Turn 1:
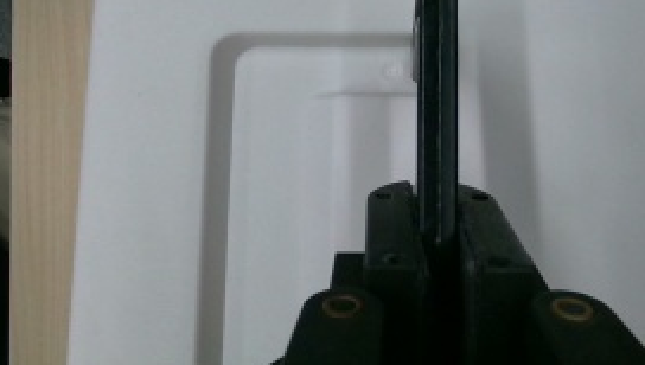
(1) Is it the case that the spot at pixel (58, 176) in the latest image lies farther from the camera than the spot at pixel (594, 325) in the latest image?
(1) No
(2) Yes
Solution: (2)
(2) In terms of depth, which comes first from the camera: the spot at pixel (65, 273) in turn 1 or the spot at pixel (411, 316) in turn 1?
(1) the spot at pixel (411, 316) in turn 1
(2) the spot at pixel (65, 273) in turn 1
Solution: (1)
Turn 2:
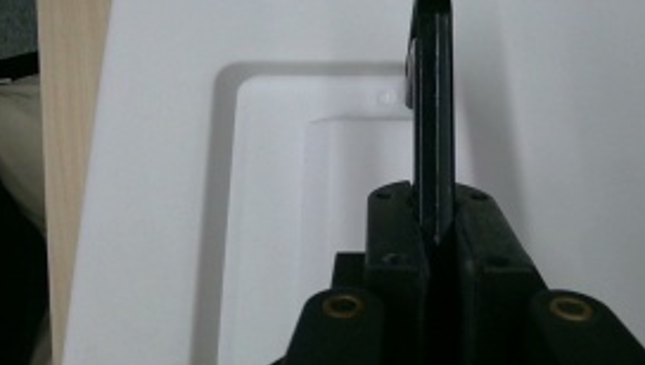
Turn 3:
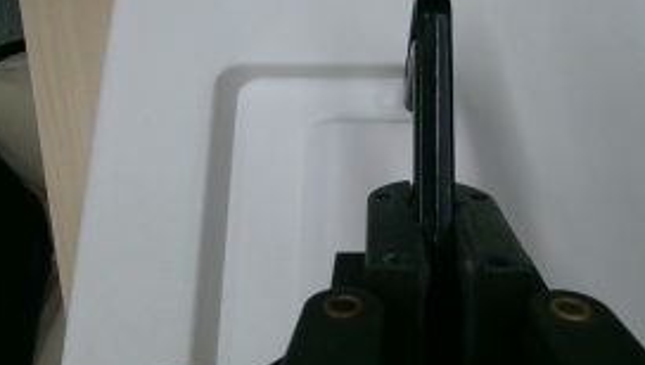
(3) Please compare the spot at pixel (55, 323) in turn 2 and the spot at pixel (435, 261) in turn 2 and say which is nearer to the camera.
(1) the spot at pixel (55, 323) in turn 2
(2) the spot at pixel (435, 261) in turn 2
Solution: (2)
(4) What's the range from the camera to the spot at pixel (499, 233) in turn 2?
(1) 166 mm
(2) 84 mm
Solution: (2)
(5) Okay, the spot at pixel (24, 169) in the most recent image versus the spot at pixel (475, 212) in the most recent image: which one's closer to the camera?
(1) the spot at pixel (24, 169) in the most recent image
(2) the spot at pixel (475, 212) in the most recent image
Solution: (2)
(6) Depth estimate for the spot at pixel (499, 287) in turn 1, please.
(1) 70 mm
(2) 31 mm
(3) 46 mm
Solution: (1)
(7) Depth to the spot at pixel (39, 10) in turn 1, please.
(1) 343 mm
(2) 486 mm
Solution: (1)
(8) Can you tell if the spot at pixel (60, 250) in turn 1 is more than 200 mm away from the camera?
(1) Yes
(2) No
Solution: (1)
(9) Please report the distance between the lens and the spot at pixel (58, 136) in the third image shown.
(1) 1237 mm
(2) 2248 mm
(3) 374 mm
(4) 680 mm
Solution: (3)
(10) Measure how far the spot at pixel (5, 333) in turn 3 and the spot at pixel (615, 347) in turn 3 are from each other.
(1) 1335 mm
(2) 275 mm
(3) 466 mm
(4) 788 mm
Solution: (3)
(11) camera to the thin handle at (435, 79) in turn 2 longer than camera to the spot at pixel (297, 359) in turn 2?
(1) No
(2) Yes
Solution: (2)
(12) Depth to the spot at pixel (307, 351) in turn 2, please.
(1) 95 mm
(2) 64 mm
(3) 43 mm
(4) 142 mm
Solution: (2)
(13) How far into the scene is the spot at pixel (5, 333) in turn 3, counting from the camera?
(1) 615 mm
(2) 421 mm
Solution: (2)
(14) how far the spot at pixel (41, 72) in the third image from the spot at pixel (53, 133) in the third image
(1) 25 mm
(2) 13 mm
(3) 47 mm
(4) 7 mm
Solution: (3)
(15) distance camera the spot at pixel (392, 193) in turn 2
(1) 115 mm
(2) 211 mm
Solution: (1)
